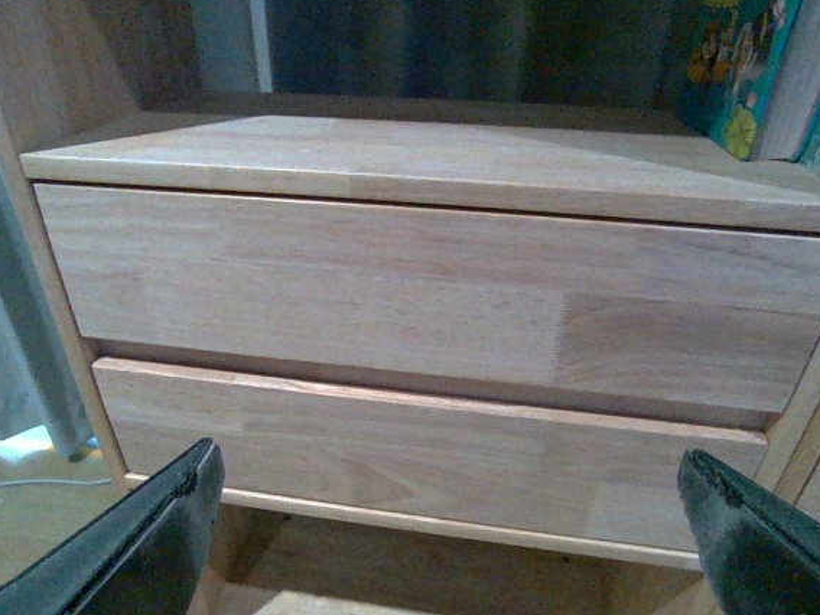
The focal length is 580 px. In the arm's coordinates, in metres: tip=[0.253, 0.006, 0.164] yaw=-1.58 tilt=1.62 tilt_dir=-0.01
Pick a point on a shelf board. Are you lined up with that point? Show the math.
Shelf board: pixel (605, 163)
Spot straight below the gripper: (437, 602)
Gap right in the picture: about 0.135 m
Gap up in the picture: about 0.328 m
Picture right, in the arm's axes = (cos(yaw), sin(yaw)) = (cos(-1.58), sin(-1.58)) = (-0.009, -1.000)
Picture up, in the arm's axes = (-sin(yaw), cos(yaw)) = (1.000, -0.009)
Move = gap right * picture right + gap up * picture up = 0.135 * (-0.009, -1.000) + 0.328 * (1.000, -0.009) = (0.327, -0.138) m
New position = tip + move = (0.253, 0.006) + (0.327, -0.138) = (0.580, -0.132) m
Length of the move = sqrt(0.327^2 + (-0.138)^2) = 0.355 m
Lined up (within 0.02 m)? 0.355 >= 0.02, so no
